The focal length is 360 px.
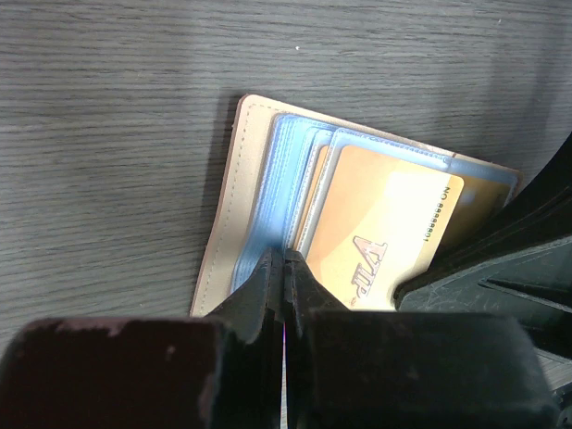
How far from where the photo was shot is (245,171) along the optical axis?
0.138 meters

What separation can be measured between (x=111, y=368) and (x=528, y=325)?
0.181 metres

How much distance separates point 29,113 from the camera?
0.110 metres

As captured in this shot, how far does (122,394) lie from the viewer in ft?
0.098

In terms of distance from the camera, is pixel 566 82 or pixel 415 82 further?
pixel 566 82

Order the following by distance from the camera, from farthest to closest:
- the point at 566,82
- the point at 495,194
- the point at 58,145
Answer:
the point at 566,82 > the point at 495,194 > the point at 58,145

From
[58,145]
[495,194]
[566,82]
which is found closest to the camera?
[58,145]

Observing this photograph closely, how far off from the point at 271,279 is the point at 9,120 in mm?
92

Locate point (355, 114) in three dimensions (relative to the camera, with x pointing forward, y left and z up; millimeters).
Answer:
(154, -30, 42)

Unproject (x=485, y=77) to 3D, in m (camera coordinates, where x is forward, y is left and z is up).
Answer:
(0.175, -0.098, 0.067)

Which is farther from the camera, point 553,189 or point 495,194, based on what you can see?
point 495,194

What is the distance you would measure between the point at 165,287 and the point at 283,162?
67 mm

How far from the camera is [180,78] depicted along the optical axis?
0.407 feet

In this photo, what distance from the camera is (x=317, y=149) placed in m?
0.138

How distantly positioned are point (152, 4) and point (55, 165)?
0.060 meters

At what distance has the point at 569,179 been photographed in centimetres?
14.7

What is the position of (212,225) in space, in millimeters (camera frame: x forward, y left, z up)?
(143, 29, -4)

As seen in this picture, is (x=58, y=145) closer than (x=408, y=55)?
Yes

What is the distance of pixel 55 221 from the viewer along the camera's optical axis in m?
0.121

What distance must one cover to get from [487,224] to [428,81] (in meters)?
0.070

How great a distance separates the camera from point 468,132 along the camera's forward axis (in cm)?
18.1

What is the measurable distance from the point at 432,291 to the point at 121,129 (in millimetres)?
136

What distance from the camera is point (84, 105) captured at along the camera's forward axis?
0.115 m
